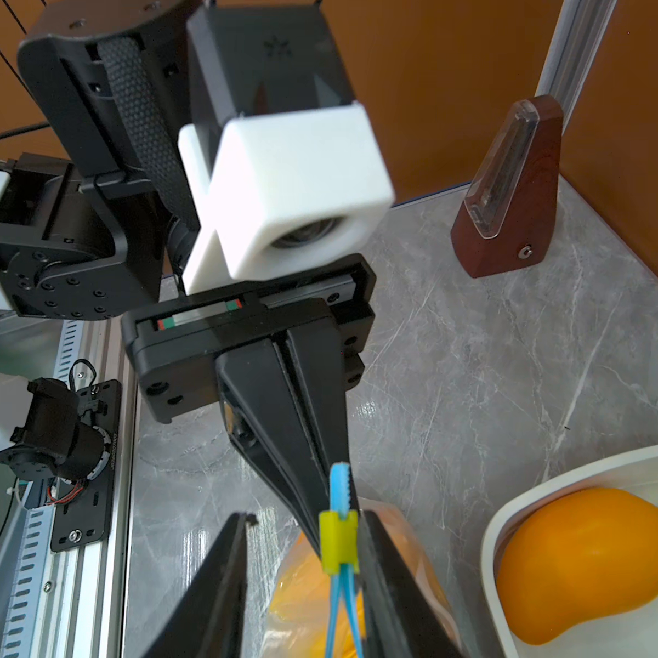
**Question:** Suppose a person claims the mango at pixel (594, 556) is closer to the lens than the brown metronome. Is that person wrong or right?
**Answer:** right

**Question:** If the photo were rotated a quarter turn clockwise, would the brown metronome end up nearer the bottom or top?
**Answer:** bottom

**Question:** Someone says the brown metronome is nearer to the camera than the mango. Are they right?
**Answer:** no

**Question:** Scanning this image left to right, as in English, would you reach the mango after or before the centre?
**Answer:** after

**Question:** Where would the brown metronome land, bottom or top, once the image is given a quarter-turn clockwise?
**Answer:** bottom

